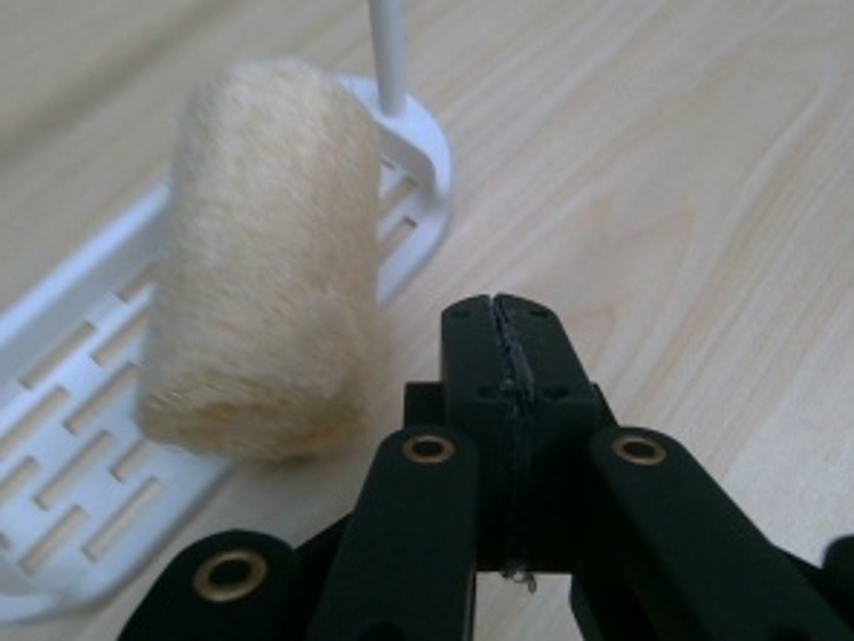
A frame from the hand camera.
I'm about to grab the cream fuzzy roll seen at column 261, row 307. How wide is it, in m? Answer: 0.044 m
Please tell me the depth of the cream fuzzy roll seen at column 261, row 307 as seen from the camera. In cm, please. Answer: 12.0 cm
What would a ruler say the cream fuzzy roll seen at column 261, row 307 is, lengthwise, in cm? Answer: 8.8 cm
